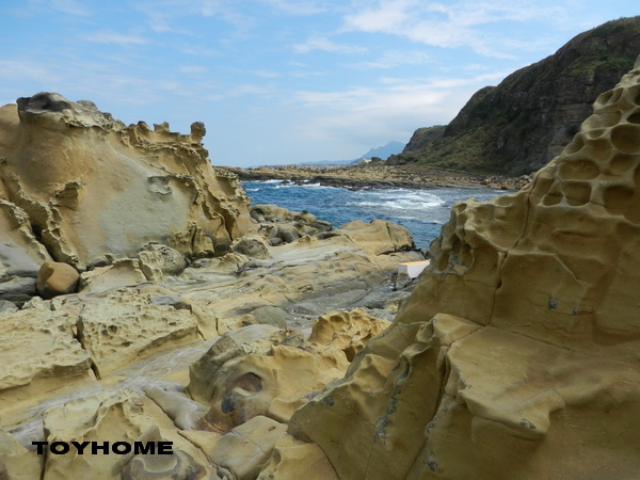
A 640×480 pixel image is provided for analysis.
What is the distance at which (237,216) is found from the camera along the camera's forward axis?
13.2 m

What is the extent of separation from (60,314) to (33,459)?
2818 mm

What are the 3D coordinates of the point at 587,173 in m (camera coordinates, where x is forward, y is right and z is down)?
(2.19, 1.23, -0.31)

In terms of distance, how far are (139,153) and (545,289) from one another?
35.3ft

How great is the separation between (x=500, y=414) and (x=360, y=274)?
8279 millimetres

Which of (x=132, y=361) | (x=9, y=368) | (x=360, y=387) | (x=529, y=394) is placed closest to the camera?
(x=529, y=394)

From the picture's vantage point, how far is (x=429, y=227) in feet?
77.5

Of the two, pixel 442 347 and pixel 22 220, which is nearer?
pixel 442 347

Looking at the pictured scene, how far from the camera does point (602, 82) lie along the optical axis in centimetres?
4819

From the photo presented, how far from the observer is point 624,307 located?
6.40 feet

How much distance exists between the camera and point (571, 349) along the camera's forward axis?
2.07 metres

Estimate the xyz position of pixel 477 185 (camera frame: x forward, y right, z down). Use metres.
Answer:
(46.41, 15.35, -5.36)

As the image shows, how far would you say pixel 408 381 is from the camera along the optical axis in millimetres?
2383

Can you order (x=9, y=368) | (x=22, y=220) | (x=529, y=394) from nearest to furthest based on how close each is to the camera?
(x=529, y=394)
(x=9, y=368)
(x=22, y=220)

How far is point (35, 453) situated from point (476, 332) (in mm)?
2668

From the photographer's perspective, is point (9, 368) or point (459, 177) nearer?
point (9, 368)

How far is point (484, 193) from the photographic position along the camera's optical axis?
129ft

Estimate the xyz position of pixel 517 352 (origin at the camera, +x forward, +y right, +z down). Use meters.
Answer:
(2.16, 0.90, 0.51)

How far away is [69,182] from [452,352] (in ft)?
30.0

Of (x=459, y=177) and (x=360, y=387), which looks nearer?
(x=360, y=387)

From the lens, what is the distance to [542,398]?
1.89 metres

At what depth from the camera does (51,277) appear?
749 centimetres

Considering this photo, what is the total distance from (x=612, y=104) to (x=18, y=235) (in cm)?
914
